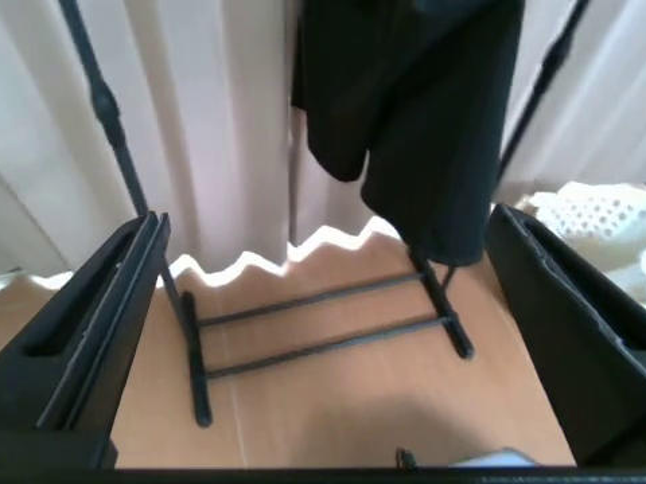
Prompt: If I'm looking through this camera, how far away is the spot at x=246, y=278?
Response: 55.9 in

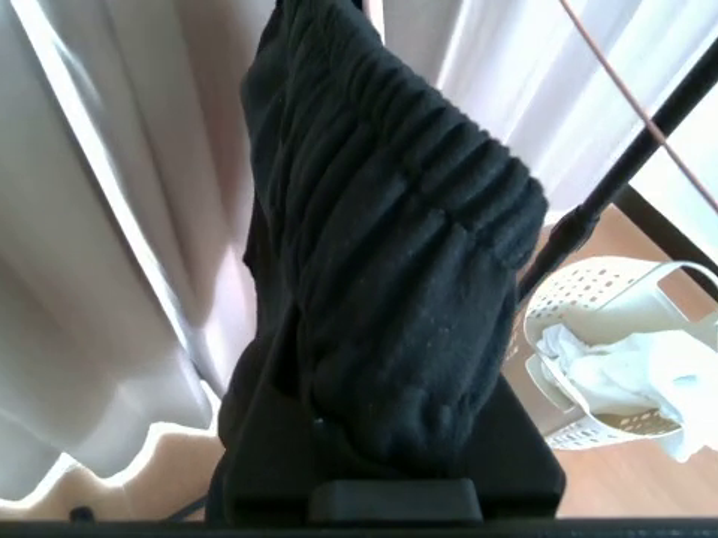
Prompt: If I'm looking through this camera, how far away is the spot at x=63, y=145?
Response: 18.1 in

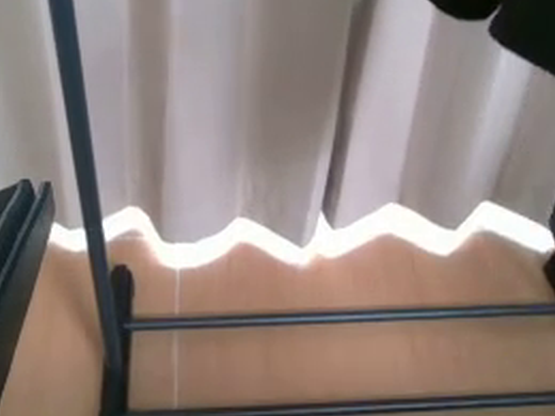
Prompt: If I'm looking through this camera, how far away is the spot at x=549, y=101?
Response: 44.6 in

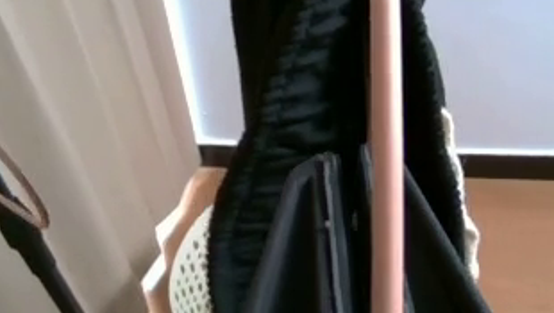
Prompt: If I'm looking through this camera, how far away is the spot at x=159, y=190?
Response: 64.4 in

